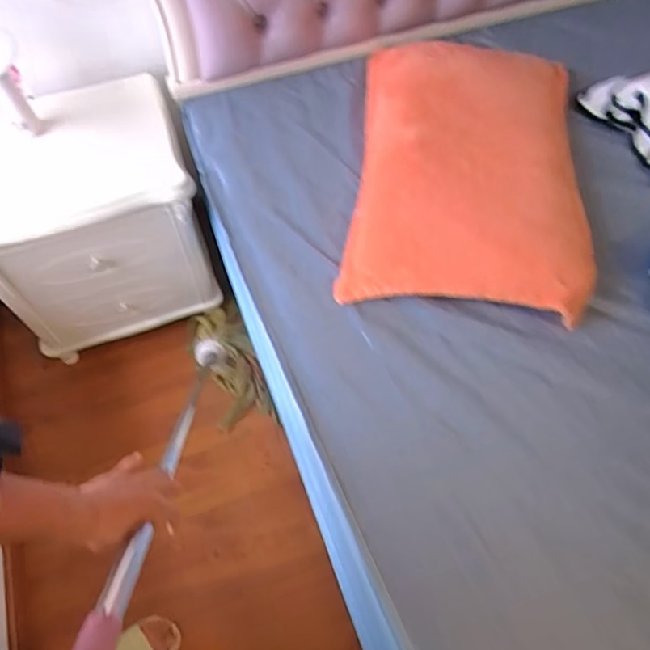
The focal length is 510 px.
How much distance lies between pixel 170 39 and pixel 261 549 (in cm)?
115.6

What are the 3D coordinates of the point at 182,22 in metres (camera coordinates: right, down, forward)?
(-0.293, -0.622, 1.051)

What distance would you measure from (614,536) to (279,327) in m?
0.61

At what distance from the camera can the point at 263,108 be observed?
1054 mm

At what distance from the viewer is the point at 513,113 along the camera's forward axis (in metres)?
1.01

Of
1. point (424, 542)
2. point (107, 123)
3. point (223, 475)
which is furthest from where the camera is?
point (223, 475)

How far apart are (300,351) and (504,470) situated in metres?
0.39

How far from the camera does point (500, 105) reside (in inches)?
40.13

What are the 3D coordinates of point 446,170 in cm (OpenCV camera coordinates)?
(22.3, -28.4, 93.7)

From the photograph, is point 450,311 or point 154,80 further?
point 154,80

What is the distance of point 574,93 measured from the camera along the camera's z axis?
1196 millimetres

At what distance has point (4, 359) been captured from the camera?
1347 millimetres

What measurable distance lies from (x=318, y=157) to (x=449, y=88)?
295mm

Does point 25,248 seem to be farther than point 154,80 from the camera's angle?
No

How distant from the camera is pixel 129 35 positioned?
1.13 m

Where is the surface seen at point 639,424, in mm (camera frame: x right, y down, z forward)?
(480, 153, 781)

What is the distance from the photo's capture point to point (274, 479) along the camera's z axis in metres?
1.23

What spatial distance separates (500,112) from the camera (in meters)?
1.00

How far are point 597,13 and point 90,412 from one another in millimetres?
1637

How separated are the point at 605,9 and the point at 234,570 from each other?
1621 millimetres

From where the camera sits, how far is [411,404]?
873 mm

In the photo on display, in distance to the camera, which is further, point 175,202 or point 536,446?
point 175,202

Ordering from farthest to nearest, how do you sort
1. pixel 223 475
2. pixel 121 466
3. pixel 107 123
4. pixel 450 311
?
pixel 223 475 → pixel 107 123 → pixel 450 311 → pixel 121 466
